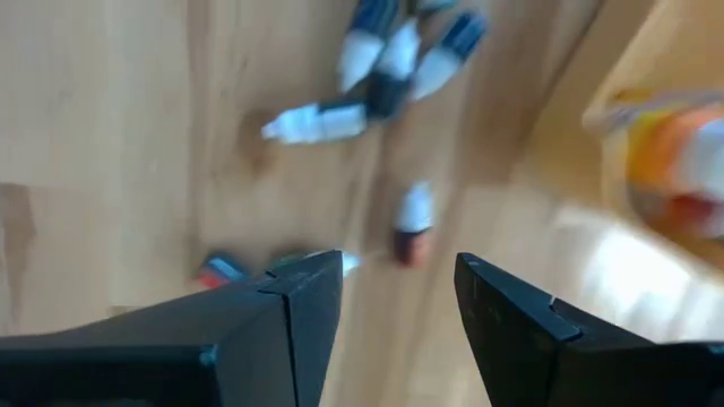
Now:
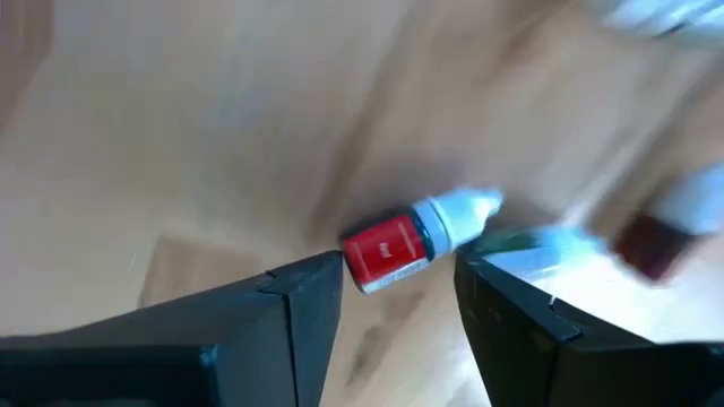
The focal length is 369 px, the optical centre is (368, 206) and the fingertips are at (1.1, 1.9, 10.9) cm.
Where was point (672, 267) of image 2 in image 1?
[415, 255]
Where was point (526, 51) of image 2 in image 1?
[265, 166]
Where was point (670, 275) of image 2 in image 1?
[415, 260]
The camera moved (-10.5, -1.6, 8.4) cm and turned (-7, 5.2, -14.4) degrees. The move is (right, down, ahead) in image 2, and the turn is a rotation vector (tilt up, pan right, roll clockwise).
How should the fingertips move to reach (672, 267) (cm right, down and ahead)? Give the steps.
Match in image 1: (415, 255)
Lens distortion: small
Without the rotation = (415, 255) rotated by (7, -5.2, 14.4) degrees = (373, 216)
Disparity in x = 373 - 672 = -299 px
Pixels from centre = 373 - 368 = 5 px
Depth = (focal length × move right - pixels from centre × move ahead) / disparity = (369 × (-10.5) - 5 × 8.4) / (-299) = (-3874.5 - 42) / (-299) = -3916.5 / (-299) = 13.1 cm
Right of the camera = (x - centre x) × depth / focal length = (672 - 368) × 13.1 / 369 = 10.8 cm
Down from the camera = (y - centre y) × depth / focal length = (267 - 206) × 13.1 / 369 = 2.2 cm
Offset = (right, down, depth) - fingertips = (10.8, 2.2, 13.1) - (1.1, 1.9, 10.9) = (9.7, 0.3, 2.2) cm
If I closed now, would that point be between the fingertips? no
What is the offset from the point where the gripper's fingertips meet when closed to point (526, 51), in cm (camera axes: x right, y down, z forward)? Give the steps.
Match in image 1: (265, 166)
Lens distortion: small
Without the rotation = (265, 166) rotated by (7, -5.2, 14.4) degrees = (245, 88)
Disparity in x = 245 - 526 = -281 px
Pixels from centre = 245 - 368 = -123 px
Depth = (focal length × move right - pixels from centre × move ahead) / disparity = (369 × (-10.5) - (-123) × 8.4) / (-281) = (-3874.5 - (-1033.2)) / (-281) = -2841.3 / (-281) = 10.1 cm
Right of the camera = (x - centre x) × depth / focal length = (526 - 368) × 10.1 / 369 = 4.3 cm
Down from the camera = (y - centre y) × depth / focal length = (51 - 206) × 10.1 / 369 = -4.2 cm
Offset = (right, down, depth) - fingertips = (4.3, -4.2, 10.1) - (1.1, 1.9, 10.9) = (3.2, -6.1, -0.8) cm
If I closed now, would that point be between the fingertips? no
